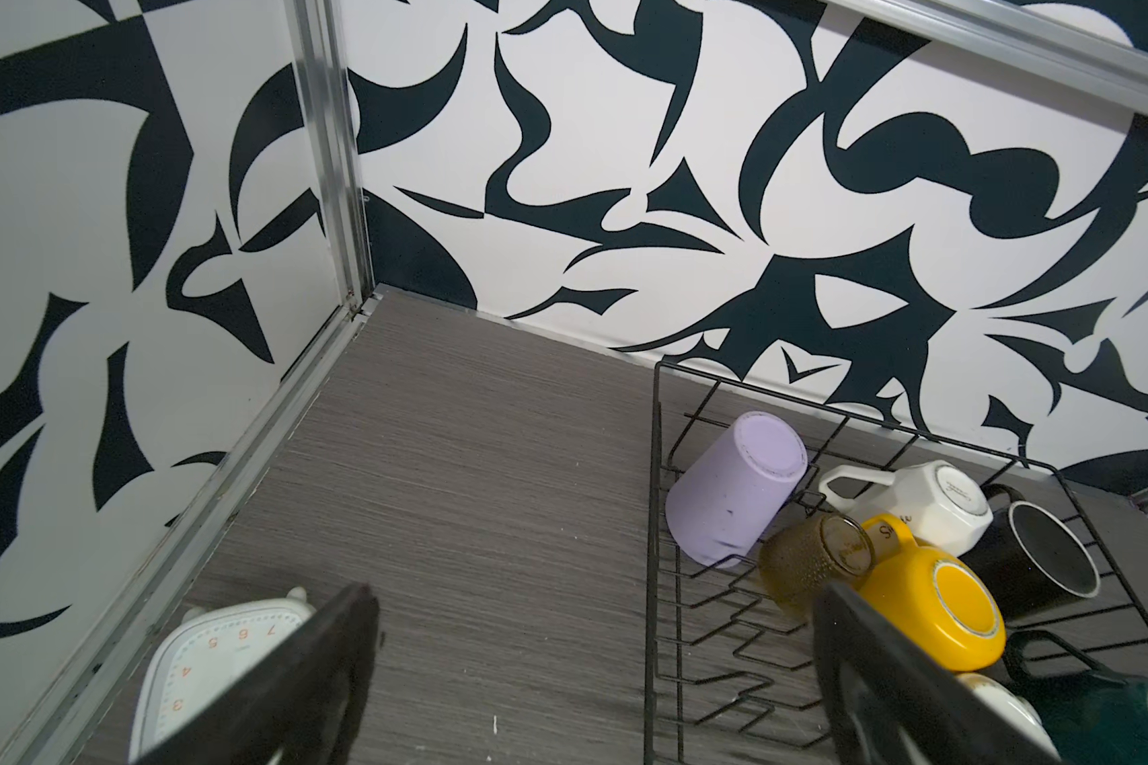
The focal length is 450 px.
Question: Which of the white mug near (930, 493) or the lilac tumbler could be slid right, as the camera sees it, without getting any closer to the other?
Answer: The white mug

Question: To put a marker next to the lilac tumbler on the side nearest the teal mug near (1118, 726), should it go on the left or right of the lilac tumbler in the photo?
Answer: Right

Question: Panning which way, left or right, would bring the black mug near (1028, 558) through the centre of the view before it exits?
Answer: Right

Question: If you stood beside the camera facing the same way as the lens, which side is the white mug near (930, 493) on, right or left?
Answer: Right

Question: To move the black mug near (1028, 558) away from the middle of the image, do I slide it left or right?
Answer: Right

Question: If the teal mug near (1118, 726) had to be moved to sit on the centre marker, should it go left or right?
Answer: Left

